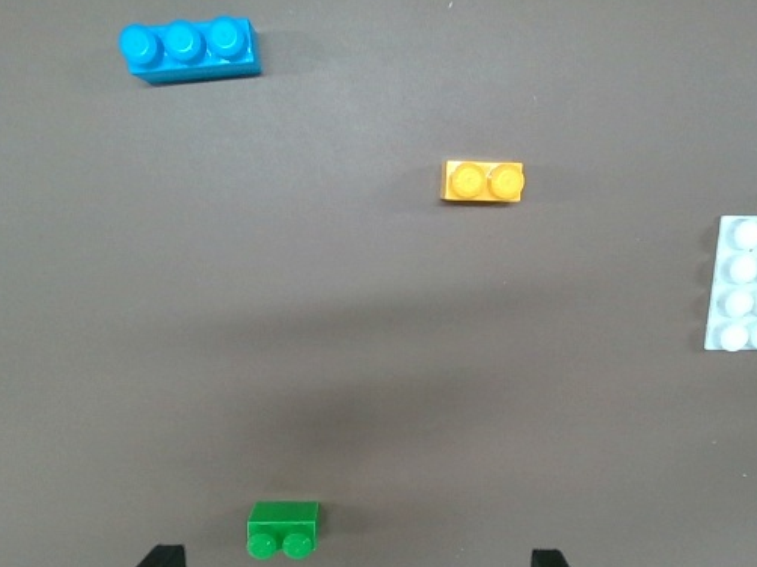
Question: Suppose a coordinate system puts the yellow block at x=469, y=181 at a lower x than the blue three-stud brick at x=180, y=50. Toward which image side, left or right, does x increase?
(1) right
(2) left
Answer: (2) left

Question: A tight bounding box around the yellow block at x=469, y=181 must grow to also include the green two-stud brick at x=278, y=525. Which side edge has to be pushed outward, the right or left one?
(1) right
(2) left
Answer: (2) left

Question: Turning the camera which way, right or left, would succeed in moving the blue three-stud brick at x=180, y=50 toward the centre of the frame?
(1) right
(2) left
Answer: (2) left

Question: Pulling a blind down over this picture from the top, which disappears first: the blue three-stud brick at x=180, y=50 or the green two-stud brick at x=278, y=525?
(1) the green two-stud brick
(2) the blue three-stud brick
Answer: (2) the blue three-stud brick

